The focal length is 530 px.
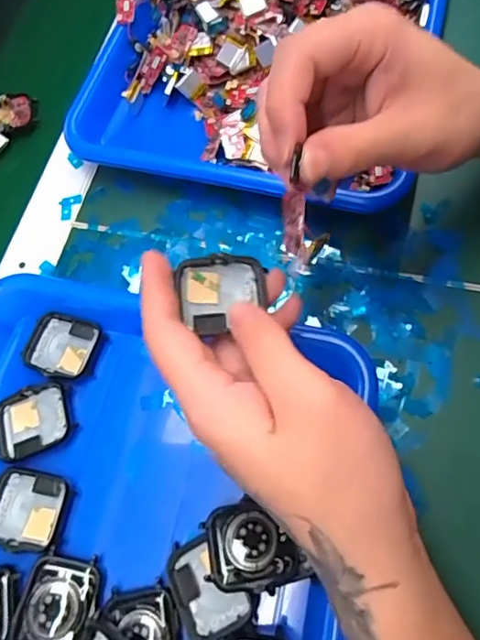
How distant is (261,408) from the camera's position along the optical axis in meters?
0.20

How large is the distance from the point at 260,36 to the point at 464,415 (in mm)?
280

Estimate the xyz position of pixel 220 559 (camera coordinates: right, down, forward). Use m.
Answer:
(-0.009, 0.112, 0.277)

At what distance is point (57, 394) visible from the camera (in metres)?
0.33

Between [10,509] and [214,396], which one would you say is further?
[10,509]

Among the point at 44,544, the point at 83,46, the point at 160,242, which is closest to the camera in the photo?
the point at 44,544

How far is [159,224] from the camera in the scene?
0.37 meters

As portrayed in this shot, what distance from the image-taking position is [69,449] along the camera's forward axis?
32.0 cm

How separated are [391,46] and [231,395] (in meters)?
0.16

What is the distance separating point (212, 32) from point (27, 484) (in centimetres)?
32.3

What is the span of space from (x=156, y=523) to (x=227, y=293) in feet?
0.45

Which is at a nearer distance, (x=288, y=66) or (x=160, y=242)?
(x=288, y=66)

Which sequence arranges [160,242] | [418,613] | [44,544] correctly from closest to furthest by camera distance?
1. [418,613]
2. [44,544]
3. [160,242]

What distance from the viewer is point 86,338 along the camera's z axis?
0.34 meters

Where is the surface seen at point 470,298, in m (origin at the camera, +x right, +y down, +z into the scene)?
(0.144, -0.016, 0.325)

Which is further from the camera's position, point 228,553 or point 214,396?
point 228,553

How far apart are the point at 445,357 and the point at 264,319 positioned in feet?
0.48

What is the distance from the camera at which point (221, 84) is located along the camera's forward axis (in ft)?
1.23

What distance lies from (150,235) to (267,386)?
0.20 meters

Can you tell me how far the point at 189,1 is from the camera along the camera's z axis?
362 millimetres

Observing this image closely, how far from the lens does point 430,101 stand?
210 mm

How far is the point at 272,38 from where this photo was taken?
0.34 m

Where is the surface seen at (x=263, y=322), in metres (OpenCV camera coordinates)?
(0.010, -0.001, 0.224)
